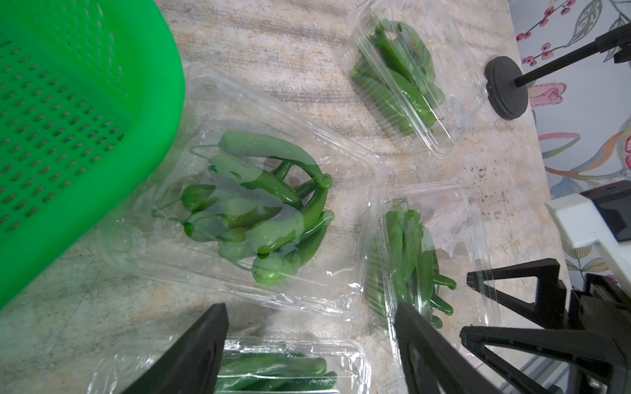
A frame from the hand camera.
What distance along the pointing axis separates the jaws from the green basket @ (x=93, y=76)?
about 0.117 meters
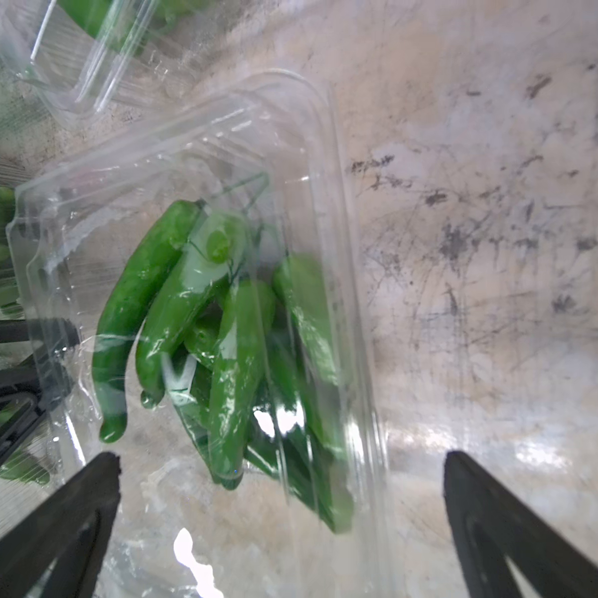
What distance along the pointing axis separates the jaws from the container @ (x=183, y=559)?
about 0.062 meters
